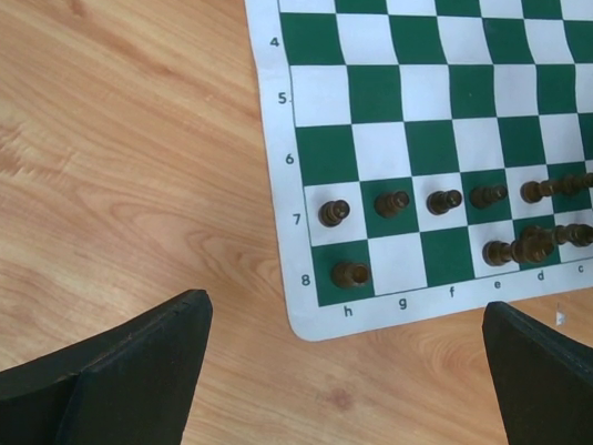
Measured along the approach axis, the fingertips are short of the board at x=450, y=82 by 22 centimeters.
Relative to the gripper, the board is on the right.
